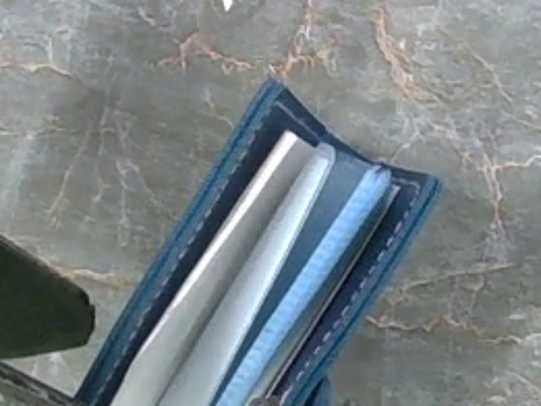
depth from camera for the surface at column 291, row 222
Answer in centimeters.
=> 16.3 cm
Not the pixel distance, the real one: how far is the surface at column 340, row 88 from the surface at column 96, row 201? Answer in centimeters.
=> 7.6 cm
Which is more close to camera, the surface at column 96, row 201 or the surface at column 483, row 94?
=> the surface at column 483, row 94
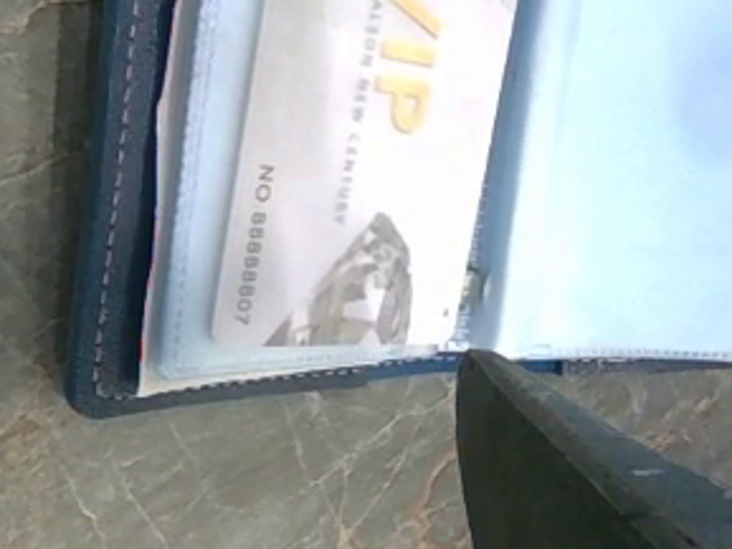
depth from camera for the surface at column 115, row 254
Answer in centimeters.
=> 15.2 cm
Not the pixel distance, the real one: how far is the surface at column 196, row 74 from the surface at column 702, row 431? Answer in centimeters.
=> 17.1 cm
Which is more close to camera, the surface at column 411, row 69 or the surface at column 196, row 74?
=> the surface at column 196, row 74
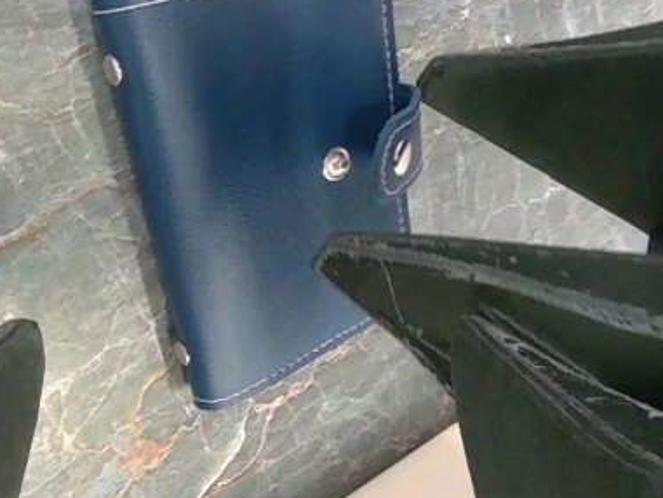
depth from camera for the surface at column 200, row 133
Answer in centimeters.
=> 16.7 cm
Not the pixel distance, the real one: how far is the surface at column 526, row 202 from the surface at column 200, row 133? Answer in centimeters.
=> 16.4 cm
Which is more close to camera, the surface at column 75, row 58 or the surface at column 526, row 202?
=> the surface at column 75, row 58
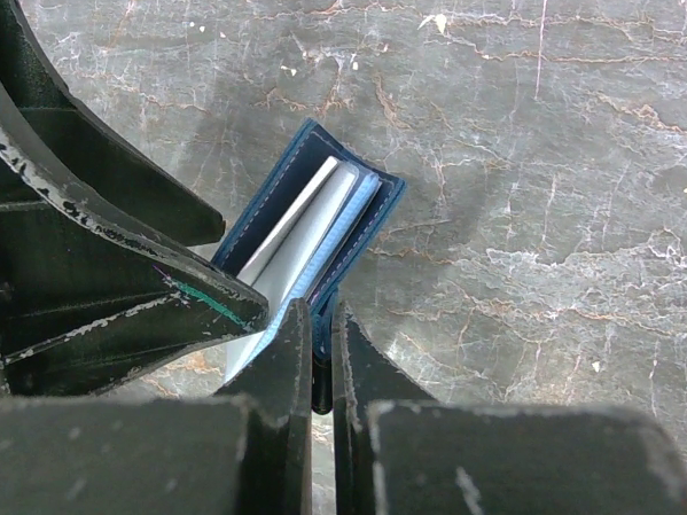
depth from camera for the surface at column 314, row 493
Answer in centimeters.
=> 8.8 cm
Not the pixel distance, the real one: how far is the surface at column 233, row 336 from the surface at column 502, row 158? Answer in centimeters.
=> 13.2 cm
Which is more close to camera, the surface at column 376, row 380 or the surface at column 233, row 336?
=> the surface at column 376, row 380
